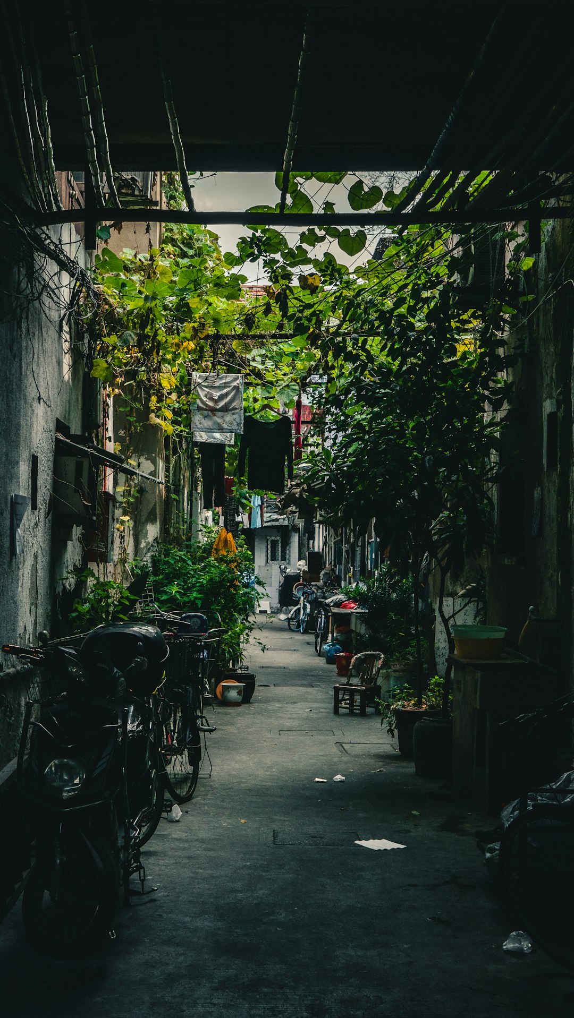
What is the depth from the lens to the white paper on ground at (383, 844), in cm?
644.1
